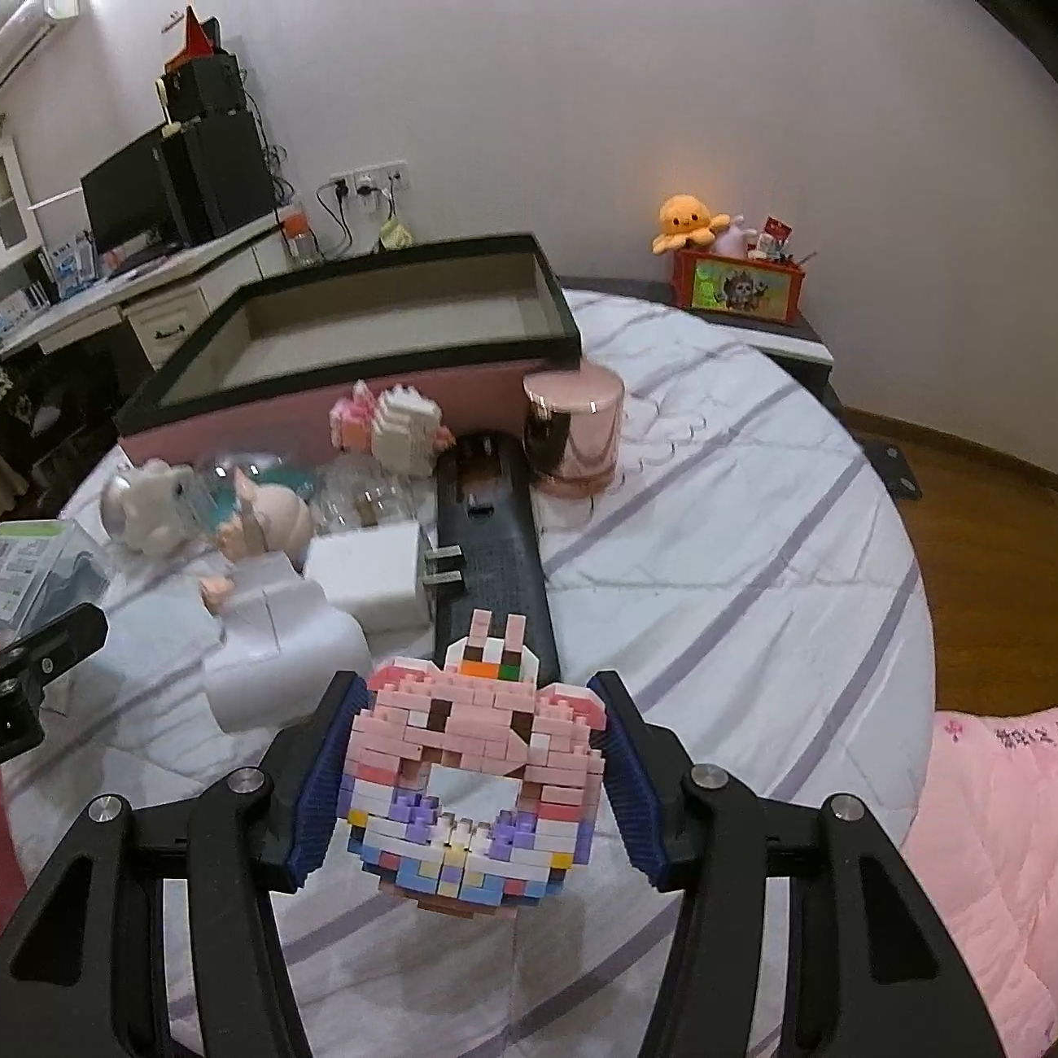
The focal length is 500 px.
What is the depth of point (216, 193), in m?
0.930
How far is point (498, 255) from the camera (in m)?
0.378
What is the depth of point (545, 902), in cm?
12.0
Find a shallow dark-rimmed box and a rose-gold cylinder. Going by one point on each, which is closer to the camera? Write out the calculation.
Shallow dark-rimmed box: at (452, 321), depth: about 37.0 cm
Rose-gold cylinder: at (574, 409), depth: about 19.9 cm
Depths: 19.9 < 37.0
Closer to the camera: rose-gold cylinder
